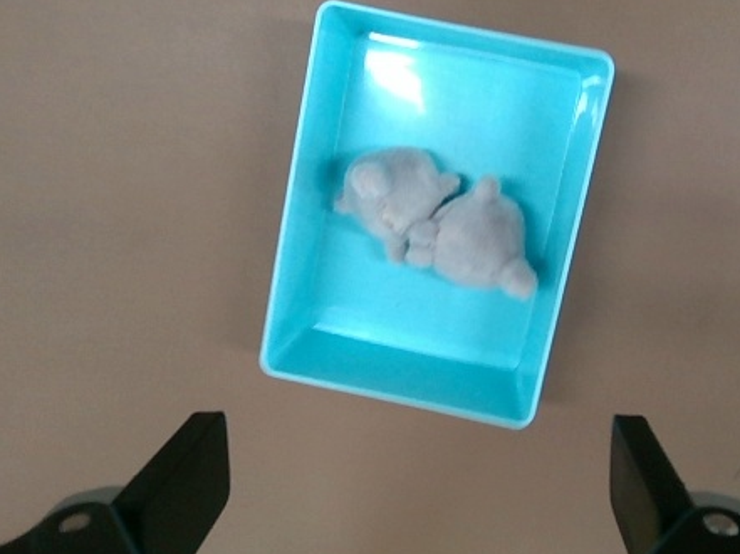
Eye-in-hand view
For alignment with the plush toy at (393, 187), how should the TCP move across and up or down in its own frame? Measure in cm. Move the gripper 4.8 cm left and 4.4 cm up.
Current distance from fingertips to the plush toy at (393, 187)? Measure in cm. The plush toy at (393, 187) is 40.9 cm away.
